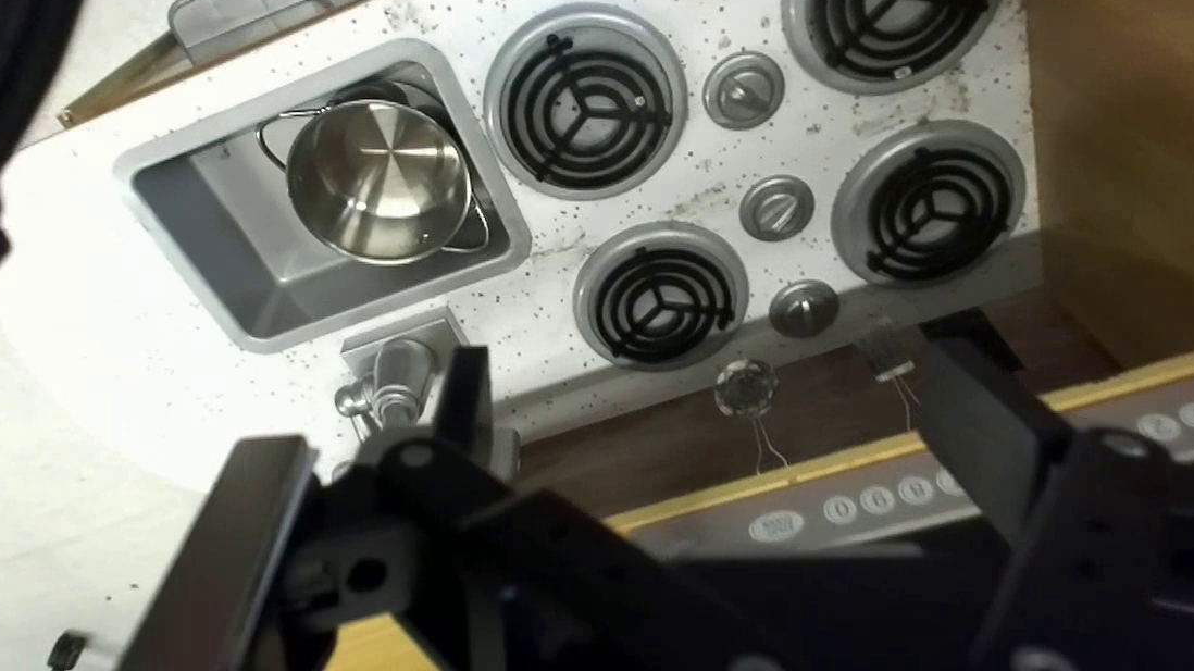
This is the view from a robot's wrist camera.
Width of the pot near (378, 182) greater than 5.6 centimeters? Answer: yes
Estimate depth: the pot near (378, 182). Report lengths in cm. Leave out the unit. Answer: 57.2
